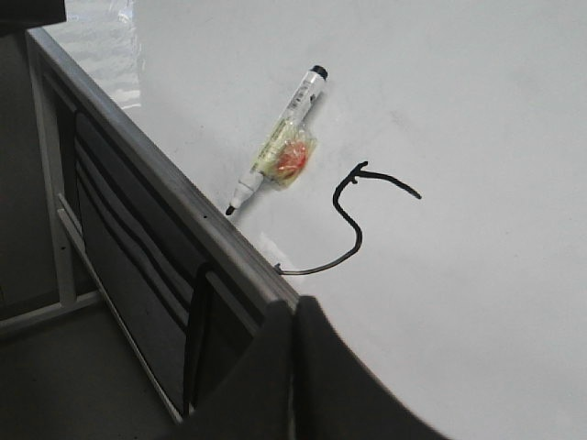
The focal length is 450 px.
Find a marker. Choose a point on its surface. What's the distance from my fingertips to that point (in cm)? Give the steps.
Where the fingertips would meet: pixel (299, 332), depth ~ 11.7 cm
Marker: pixel (313, 82), depth ~ 34.7 cm
Forward = object depth - fingertip depth = 34.7 - 11.7 = 23.0 cm
Right of the fingertips ~ 1.2 cm
Down from the fingertips ~ -13.0 cm
Total distance = sqrt(forward**2 + right**2 + down**2) = sqrt(23.0**2 + 1.2**2 + (-13.0)**2) = 26.4 cm
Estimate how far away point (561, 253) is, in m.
0.240
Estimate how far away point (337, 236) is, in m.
0.304
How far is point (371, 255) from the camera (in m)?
0.288
